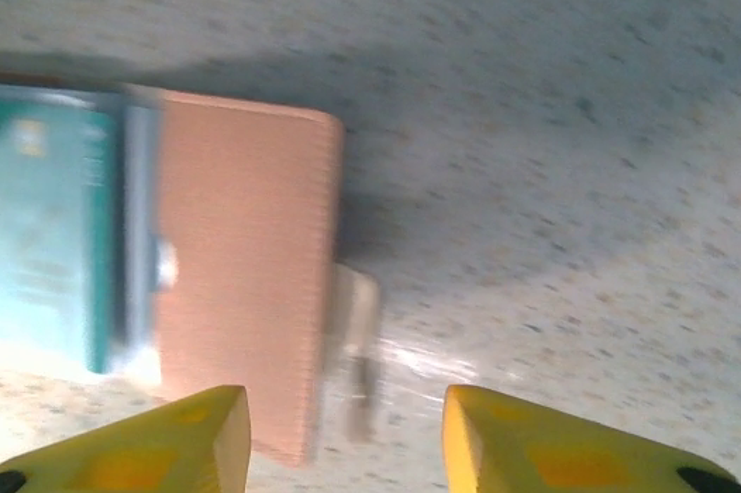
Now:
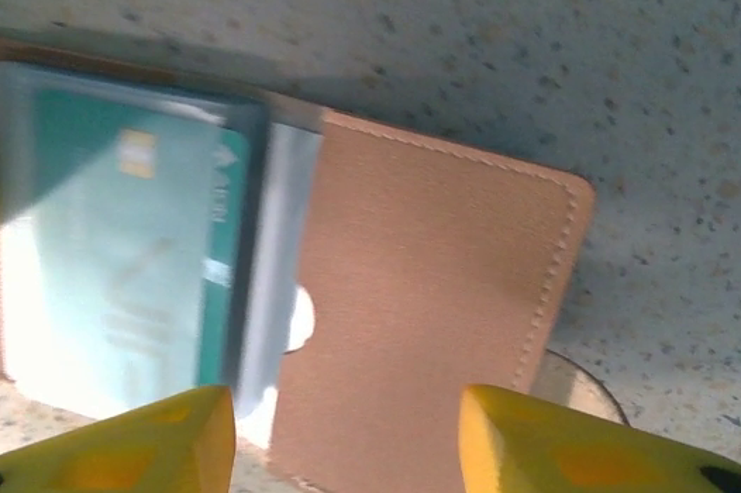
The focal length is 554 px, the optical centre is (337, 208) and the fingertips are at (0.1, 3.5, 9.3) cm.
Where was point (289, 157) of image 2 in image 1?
[144, 130]
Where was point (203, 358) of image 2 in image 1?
[97, 304]
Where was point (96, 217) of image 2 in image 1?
[5, 194]
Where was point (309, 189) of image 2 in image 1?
[161, 155]
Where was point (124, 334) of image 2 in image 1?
[33, 290]
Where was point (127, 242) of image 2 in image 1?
[29, 212]
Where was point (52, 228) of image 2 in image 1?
out of view
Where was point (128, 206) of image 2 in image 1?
[28, 182]
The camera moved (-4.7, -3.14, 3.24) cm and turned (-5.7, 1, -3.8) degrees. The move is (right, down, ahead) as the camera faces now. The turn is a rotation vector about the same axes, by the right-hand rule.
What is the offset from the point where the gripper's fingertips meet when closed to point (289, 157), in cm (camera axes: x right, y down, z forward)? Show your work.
Match in image 1: (144, 130)
Lens distortion: small
Corrected for the turn = (144, 130) rotated by (5.7, -1, 3.8) degrees = (137, 59)
Shift in x = 137 − 289 = -152 px
Pixels from centre = 137 − 337 = -200 px
Depth = (focal length × move right − pixels from centre × move ahead) ÷ shift = (554 × (-4.7) − (-200) × 3.24) ÷ (-152) = (-2603.8 − (-648)) ÷ (-152) = -1955.8 ÷ (-152) = 12.9 cm
Right of the camera = (x − centre x) × depth ÷ focal length = (289 − 337) × 12.9 ÷ 554 = -1.1 cm
Down from the camera = (y − centre y) × depth ÷ focal length = (157 − 208) × 12.9 ÷ 554 = -1.2 cm
Offset = (right, down, depth) − fingertips = (-1.1, -1.2, 12.9) − (0.1, 3.5, 9.3) = (-1.2, -4.7, 3.6) cm
Between the fingers? no
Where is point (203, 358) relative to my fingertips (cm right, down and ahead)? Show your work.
Match in image 1: (97, 304)
Lens distortion: small
Corrected for the turn = (97, 304) rotated by (5.7, -1, 3.8) degrees = (84, 232)
Shift in y = 232 − 358 = -126 px
Pixels from centre = 232 − 208 = 24 px
Depth = (focal length × move down − pixels from centre × move ahead) ÷ shift = (554 × (-3.14) − 24 × 3.24) ÷ (-126) = (-1739.56 − 77.76) ÷ (-126) = -1817.32 ÷ (-126) = 14.4 cm
Right of the camera = (x − centre x) × depth ÷ focal length = (203 − 337) × 14.4 ÷ 554 = -3.5 cm
Down from the camera = (y − centre y) × depth ÷ focal length = (358 − 208) × 14.4 ÷ 554 = 3.9 cm
Offset = (right, down, depth) − fingertips = (-3.5, 3.9, 14.4) − (0.1, 3.5, 9.3) = (-3.6, 0.4, 5.1) cm
Between the fingers? no
